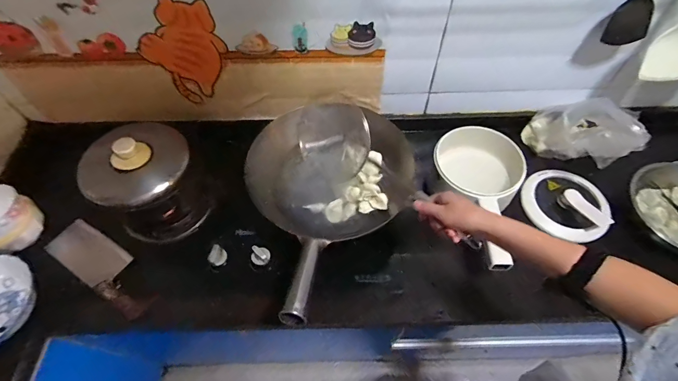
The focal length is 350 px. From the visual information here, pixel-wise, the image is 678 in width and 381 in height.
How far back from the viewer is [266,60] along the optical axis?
0.815 metres

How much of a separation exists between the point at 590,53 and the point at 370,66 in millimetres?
532

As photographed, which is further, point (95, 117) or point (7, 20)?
point (95, 117)

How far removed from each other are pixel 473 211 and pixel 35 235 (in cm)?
92.7

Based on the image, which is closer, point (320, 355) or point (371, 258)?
point (371, 258)

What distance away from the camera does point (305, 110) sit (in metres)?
0.795

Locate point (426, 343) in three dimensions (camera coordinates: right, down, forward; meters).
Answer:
(0.263, 0.460, 1.053)

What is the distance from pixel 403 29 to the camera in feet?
2.513

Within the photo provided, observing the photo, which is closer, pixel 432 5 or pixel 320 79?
pixel 432 5

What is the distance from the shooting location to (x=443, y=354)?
138.9 cm

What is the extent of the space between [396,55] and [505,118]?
1.272 ft

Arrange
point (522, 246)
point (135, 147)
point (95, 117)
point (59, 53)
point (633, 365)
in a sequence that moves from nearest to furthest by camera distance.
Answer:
point (633, 365), point (522, 246), point (135, 147), point (59, 53), point (95, 117)

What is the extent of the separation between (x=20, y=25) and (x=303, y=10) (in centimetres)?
60.5

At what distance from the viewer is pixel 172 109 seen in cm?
92.3

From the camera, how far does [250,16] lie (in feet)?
2.385

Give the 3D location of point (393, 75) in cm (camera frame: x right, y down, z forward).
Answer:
(13.5, -28.5, 86.7)

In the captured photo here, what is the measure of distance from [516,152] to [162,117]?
0.907 m

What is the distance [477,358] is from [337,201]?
1.028 metres

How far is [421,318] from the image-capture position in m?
0.731

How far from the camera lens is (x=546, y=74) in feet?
3.008

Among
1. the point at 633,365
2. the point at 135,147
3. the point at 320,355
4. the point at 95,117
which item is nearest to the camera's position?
the point at 633,365

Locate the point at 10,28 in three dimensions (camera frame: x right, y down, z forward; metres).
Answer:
(-0.698, -0.343, 0.742)

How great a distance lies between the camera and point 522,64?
0.914 m
